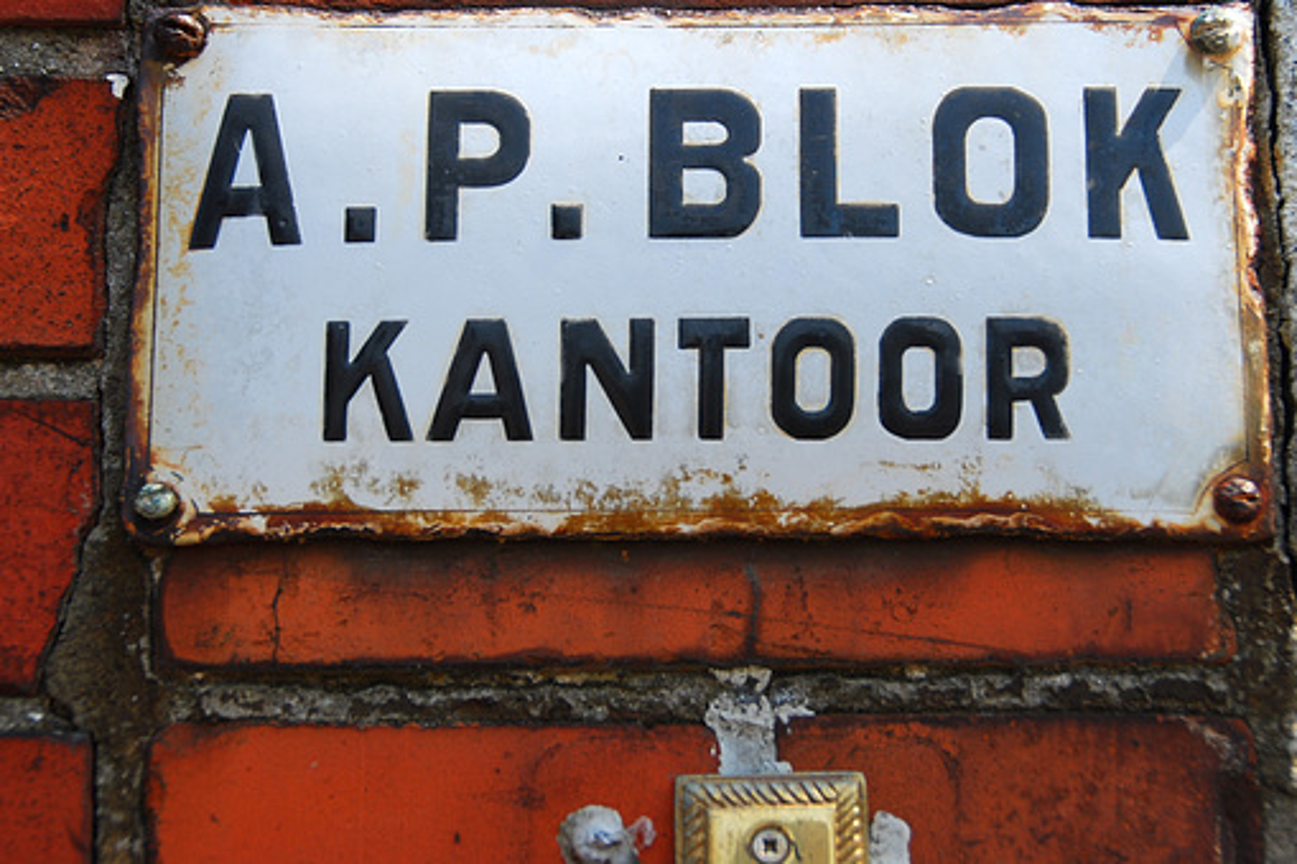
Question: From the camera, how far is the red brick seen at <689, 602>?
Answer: 24.5 centimetres.

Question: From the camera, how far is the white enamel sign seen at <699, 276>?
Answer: 24.6 centimetres.

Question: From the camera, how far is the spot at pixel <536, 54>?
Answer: 25.5 centimetres.

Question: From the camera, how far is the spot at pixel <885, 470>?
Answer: 24.2 centimetres.

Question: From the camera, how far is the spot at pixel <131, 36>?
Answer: 25.9 centimetres.

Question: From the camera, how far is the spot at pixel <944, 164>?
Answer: 24.9 centimetres.

